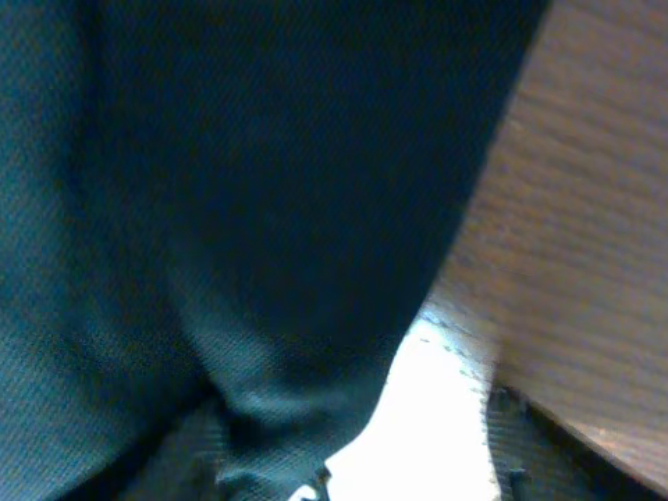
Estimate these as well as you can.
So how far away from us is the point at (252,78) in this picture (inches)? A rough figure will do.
About 3 inches

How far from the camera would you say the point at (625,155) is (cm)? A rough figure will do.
About 7 centimetres

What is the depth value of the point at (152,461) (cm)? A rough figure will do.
About 7 centimetres

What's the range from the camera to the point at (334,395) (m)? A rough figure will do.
About 0.09 metres

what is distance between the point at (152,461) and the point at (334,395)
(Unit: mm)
About 36 millimetres

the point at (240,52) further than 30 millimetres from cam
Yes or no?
Yes

